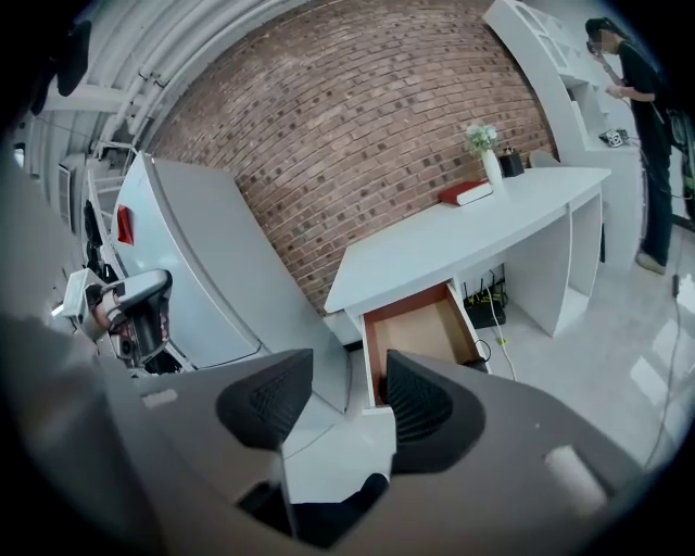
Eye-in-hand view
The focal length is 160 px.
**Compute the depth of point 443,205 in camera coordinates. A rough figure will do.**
701 mm

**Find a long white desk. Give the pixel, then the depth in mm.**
478,228, 376 mm

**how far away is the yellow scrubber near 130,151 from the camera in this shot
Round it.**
Yellow scrubber not found

